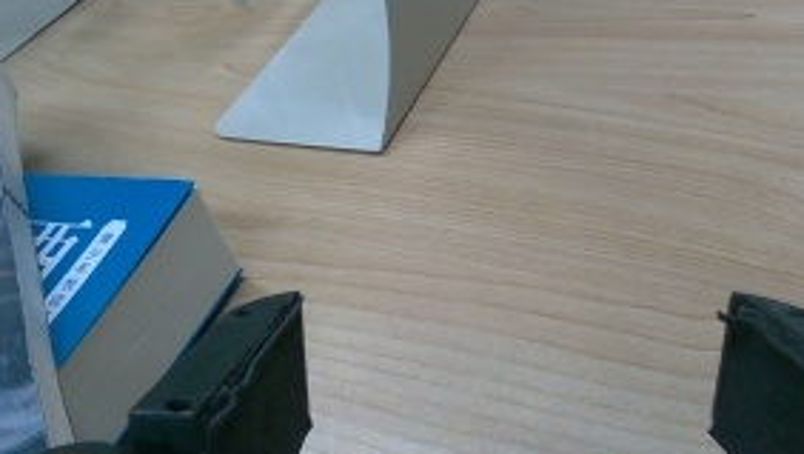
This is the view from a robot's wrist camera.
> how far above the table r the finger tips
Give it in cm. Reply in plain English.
The tips are 5.4 cm up.
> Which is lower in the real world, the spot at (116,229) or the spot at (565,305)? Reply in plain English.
It's the spot at (565,305).
